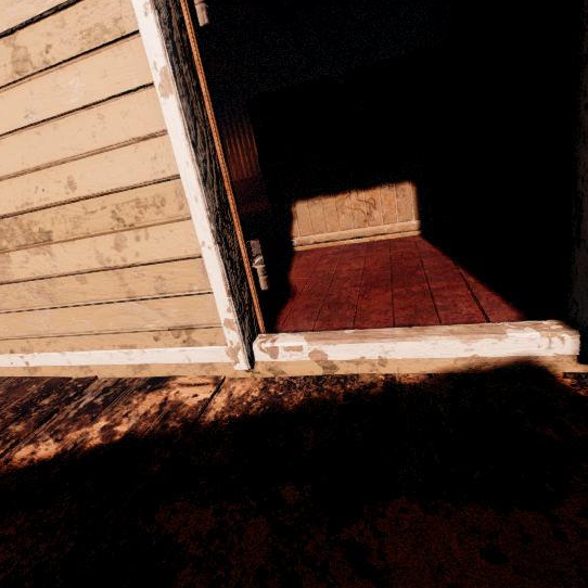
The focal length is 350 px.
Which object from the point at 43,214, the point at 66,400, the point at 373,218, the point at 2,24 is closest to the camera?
the point at 2,24

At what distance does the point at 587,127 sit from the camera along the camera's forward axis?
131 cm

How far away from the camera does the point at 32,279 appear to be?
223 centimetres

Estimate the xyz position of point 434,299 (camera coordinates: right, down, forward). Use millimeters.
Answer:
(909, 31, 2316)

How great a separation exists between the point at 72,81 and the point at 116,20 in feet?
1.30

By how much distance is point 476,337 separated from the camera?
1677 millimetres

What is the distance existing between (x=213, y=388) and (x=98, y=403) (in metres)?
0.76

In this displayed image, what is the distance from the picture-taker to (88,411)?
206cm

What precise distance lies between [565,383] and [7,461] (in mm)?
2700

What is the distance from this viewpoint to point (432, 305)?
7.39ft

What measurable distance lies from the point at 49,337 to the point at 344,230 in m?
3.06

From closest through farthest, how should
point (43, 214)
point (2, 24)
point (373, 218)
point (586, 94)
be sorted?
point (586, 94), point (2, 24), point (43, 214), point (373, 218)

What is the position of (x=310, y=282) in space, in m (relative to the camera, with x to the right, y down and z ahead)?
(0.14, -0.11, 3.08)

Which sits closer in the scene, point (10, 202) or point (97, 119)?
point (97, 119)

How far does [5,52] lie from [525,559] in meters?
2.97

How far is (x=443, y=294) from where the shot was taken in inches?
93.2

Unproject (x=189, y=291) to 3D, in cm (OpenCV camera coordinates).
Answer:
(-60, -2, 196)

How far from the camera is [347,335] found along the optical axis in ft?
6.21

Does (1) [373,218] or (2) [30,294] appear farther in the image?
(1) [373,218]

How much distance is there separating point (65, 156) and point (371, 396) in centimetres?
205

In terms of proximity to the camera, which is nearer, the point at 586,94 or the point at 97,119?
the point at 586,94

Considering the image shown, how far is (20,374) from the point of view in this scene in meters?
2.65

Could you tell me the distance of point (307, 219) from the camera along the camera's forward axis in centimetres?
412
